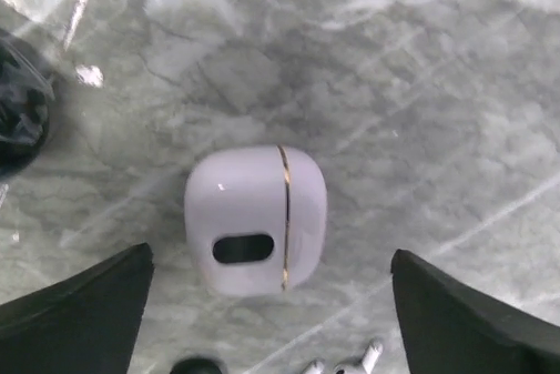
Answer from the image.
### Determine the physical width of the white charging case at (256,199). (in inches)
about 1.8 in

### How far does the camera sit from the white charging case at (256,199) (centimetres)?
about 12.6 cm

